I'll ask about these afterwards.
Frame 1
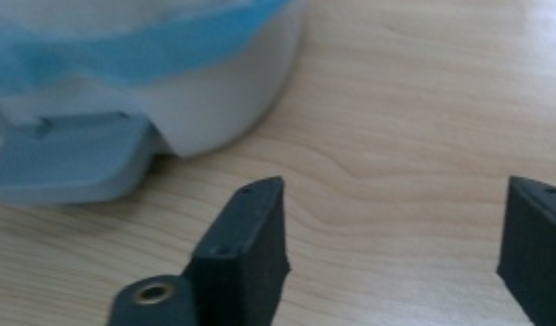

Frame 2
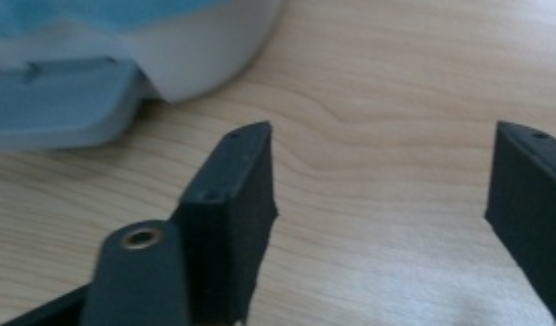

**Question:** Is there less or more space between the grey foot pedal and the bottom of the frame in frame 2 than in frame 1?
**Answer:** more

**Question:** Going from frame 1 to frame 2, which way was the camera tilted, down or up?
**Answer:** down

